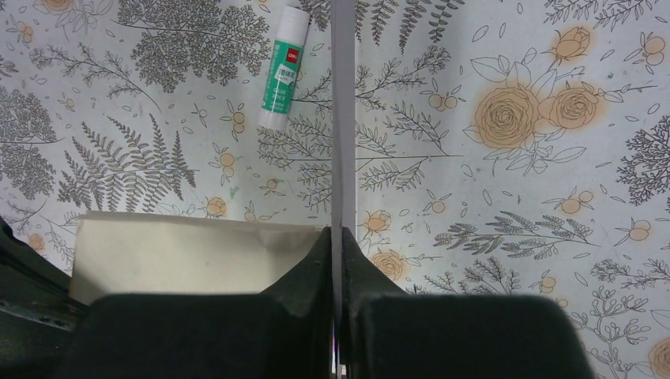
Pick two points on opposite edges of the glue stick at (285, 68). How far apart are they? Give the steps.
Real size ≈ 1.9 cm
Edges: (270, 65), (297, 71)
Size in pixels = √((297 − 270)² + (71 − 65)²) = 28 px
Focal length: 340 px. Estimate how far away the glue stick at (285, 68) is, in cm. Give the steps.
Depth = focal length × real size / size in pixels = 340 × 1.9 / 28 = 23.1 cm
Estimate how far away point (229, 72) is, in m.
0.263
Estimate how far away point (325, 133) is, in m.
0.260
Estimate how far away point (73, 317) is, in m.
0.107
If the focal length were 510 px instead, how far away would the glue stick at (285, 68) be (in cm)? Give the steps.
Depth = focal length × real size / size in pixels = 510 × 1.9 / 28 = 34.6 cm
